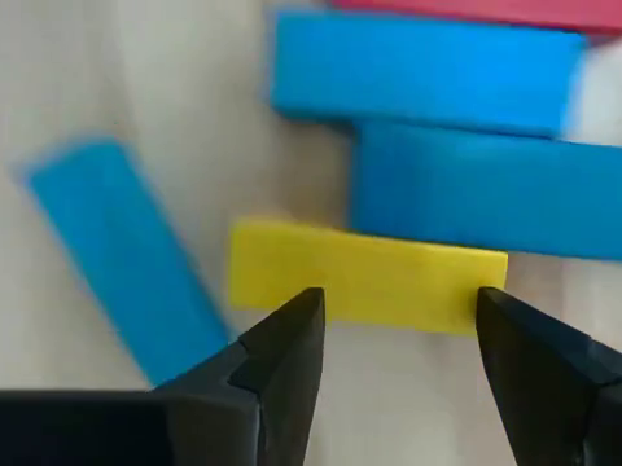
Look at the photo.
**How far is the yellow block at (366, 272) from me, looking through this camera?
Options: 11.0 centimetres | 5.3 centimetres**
11.0 centimetres

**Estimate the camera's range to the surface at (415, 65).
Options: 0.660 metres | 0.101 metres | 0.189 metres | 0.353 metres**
0.101 metres

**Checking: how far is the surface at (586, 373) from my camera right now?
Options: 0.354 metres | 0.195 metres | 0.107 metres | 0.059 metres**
0.059 metres

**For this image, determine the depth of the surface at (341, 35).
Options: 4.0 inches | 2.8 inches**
4.0 inches

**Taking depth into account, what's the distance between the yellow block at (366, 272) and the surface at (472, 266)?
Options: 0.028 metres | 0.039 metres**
0.028 metres

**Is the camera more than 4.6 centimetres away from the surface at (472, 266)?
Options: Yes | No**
Yes

